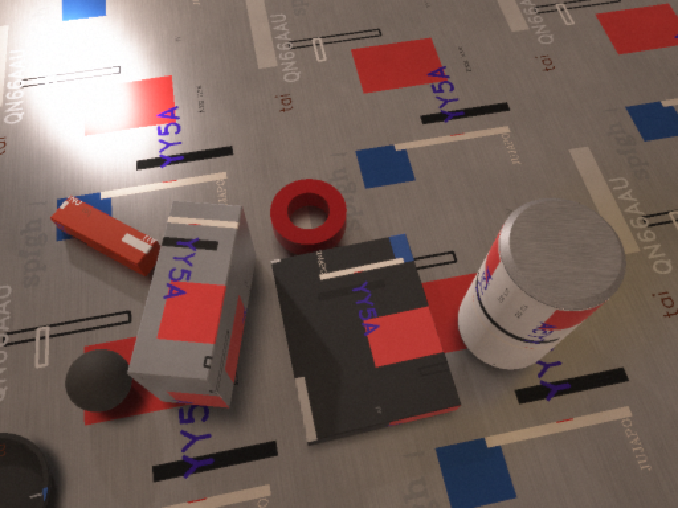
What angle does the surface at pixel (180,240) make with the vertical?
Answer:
90°
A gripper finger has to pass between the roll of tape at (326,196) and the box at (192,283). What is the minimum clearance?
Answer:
0.8 inches
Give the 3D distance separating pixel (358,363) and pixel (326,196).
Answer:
5.2 inches
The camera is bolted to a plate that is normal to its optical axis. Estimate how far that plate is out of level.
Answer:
27°
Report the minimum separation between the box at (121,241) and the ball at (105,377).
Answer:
2.5 inches
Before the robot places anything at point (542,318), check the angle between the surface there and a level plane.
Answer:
90°
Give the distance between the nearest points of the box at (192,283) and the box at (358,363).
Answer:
0.6 inches
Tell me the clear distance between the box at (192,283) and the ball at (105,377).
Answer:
0.7 inches
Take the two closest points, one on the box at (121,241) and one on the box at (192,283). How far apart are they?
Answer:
1.0 inches
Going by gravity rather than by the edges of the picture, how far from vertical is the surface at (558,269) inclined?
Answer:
90°
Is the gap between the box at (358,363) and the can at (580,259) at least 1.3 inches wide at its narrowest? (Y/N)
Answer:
N
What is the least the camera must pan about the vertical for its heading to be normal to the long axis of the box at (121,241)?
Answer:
29°
